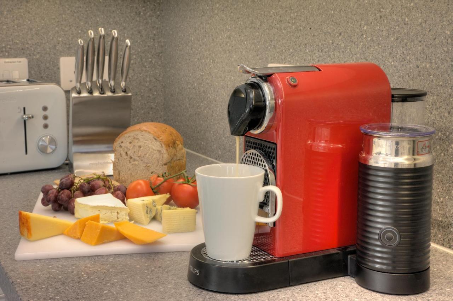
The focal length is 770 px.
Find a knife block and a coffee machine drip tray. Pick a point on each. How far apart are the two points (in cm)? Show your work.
Knife block: at (96, 128), depth ≈ 148.0 cm
Coffee machine drip tray: at (266, 270), depth ≈ 90.9 cm
Difference in the image plane ≈ 34.9 cm
Depth difference = 148.0 − 90.9 = 57.1 cm
Total distance = √(difference in the image plane² + depth difference²) = √(34.9² + 57.1²) = 66.9 cm
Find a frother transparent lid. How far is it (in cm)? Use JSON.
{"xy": [397, 130], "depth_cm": 91.0}
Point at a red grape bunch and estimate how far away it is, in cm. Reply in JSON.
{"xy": [79, 190], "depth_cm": 122.9}
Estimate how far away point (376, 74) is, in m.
0.96
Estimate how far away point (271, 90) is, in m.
0.91
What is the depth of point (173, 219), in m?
1.09
